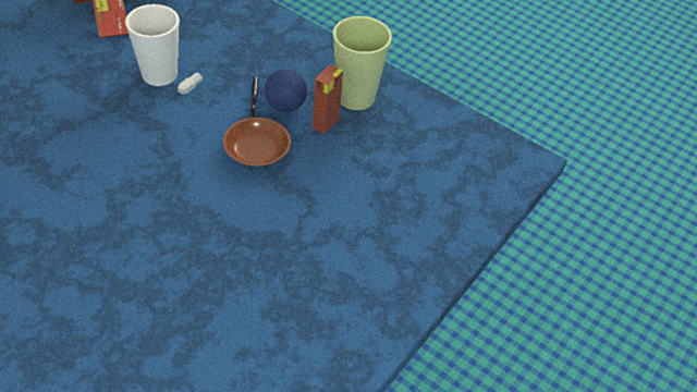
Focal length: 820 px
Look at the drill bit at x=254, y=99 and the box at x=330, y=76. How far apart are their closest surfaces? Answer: around 7.5cm
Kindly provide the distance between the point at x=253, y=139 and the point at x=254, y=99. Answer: around 7.2cm
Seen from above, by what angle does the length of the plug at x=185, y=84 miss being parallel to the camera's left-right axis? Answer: around 55°
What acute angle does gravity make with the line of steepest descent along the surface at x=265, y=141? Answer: around 88°
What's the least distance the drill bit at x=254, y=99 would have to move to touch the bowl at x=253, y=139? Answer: around 1.3cm
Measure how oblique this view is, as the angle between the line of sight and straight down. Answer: around 41°
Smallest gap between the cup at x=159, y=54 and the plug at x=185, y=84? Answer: around 1.7cm
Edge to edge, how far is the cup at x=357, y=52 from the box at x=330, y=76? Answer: around 1.6cm
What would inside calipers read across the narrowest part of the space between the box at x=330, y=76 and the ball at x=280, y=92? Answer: around 2.3cm
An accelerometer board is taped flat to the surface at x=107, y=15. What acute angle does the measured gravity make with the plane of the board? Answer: around 47°
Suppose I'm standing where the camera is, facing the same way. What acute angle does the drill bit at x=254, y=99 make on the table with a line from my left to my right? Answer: around 89°
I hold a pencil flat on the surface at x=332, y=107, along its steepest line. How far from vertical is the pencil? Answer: around 0°
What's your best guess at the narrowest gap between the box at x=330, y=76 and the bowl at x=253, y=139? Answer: around 4.0cm
